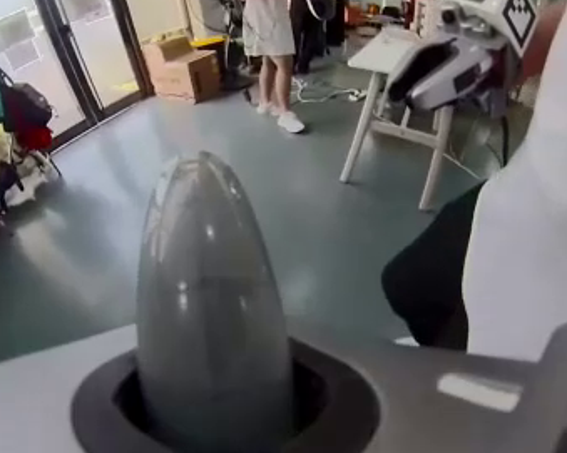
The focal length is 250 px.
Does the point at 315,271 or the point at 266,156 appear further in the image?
the point at 266,156

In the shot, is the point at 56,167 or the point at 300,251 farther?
the point at 56,167

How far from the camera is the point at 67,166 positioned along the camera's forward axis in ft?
5.623

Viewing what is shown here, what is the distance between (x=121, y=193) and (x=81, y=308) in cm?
85.7

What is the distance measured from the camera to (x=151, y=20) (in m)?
2.118

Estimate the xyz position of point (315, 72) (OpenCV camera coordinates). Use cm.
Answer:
(48.1, -186.9, 287.3)

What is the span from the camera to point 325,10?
6.692 ft

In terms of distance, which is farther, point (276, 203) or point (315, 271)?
point (276, 203)

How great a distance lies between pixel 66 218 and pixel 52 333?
0.861 meters

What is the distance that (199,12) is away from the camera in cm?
239.5

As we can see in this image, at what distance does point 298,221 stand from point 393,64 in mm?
884

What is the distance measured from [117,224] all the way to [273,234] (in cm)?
94.1

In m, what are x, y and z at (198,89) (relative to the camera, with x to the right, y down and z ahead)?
(-0.852, -1.474, 2.346)

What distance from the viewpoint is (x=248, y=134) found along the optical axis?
1939mm

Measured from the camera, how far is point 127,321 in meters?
0.976

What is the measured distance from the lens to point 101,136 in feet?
6.657

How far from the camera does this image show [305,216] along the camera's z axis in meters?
1.396

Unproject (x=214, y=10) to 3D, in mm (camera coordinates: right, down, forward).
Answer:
(-708, -2765, 2479)

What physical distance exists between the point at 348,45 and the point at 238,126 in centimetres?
319.2

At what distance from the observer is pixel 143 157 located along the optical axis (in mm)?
1752

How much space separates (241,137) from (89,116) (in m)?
1.814
